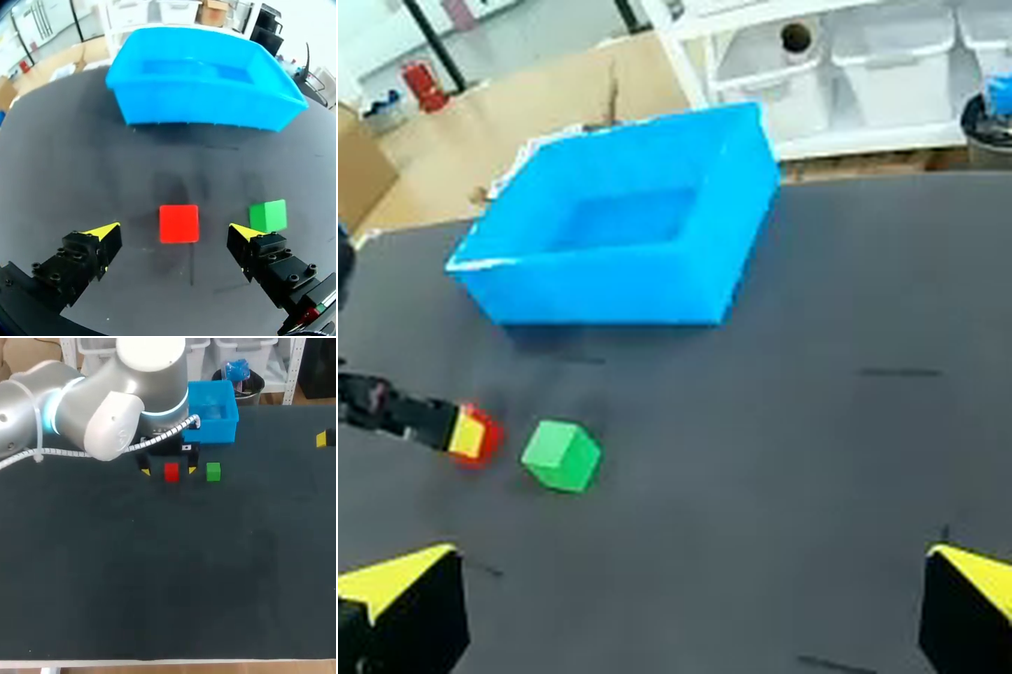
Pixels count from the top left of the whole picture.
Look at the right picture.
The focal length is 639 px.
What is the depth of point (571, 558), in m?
0.335
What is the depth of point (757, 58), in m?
1.658
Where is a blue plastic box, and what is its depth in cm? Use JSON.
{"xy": [625, 227], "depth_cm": 53.9}
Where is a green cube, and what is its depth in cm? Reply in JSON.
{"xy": [561, 450], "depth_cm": 35.4}
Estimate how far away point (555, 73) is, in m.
3.353
